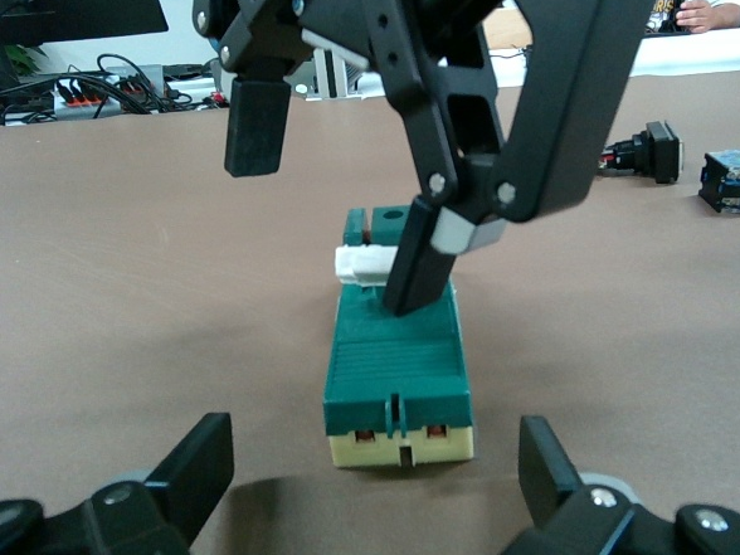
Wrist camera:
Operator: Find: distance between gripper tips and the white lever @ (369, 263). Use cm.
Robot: 6.1
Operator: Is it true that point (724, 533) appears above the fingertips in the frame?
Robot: no
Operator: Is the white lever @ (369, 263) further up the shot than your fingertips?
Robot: yes
